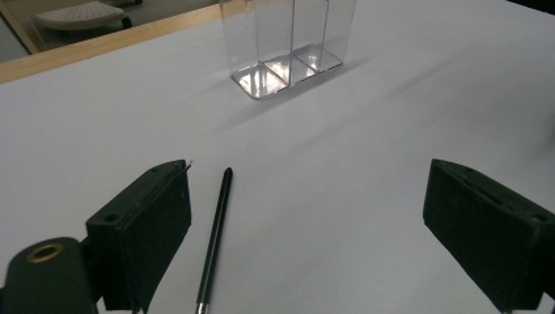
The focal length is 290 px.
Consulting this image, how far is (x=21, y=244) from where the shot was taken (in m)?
0.191

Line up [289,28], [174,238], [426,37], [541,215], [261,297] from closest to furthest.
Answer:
[541,215] < [174,238] < [261,297] < [289,28] < [426,37]

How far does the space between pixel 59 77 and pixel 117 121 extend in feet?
0.378

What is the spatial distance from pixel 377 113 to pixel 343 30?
0.097 metres

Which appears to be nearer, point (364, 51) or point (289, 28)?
point (289, 28)

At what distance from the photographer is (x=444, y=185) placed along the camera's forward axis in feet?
0.281

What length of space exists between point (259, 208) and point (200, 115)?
12.0 centimetres

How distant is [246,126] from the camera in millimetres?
268

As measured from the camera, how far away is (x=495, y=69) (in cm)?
33.3

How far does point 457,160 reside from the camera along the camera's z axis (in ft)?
0.797

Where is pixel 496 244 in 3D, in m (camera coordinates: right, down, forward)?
(0.053, 0.021, 0.068)

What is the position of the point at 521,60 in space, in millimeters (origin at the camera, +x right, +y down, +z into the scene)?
(298, -118, 346)

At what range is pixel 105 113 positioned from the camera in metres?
0.279

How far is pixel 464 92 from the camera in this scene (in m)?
0.305

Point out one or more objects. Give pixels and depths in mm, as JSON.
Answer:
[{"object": "organizer", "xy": [288, 45], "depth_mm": 266}, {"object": "brush", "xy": [216, 238], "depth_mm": 192}]

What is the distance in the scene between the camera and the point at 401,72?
0.328 m

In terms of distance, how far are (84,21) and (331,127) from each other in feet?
5.793

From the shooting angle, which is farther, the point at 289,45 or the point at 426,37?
the point at 426,37
